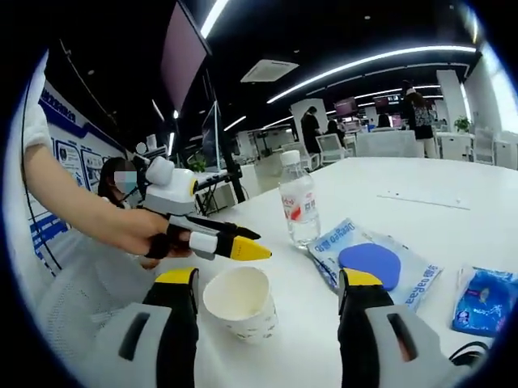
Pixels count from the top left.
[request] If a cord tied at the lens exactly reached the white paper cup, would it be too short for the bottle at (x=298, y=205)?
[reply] Yes
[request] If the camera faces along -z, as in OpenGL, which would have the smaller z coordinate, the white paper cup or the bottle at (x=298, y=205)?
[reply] The bottle
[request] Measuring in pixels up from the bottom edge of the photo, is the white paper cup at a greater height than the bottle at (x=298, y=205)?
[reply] No
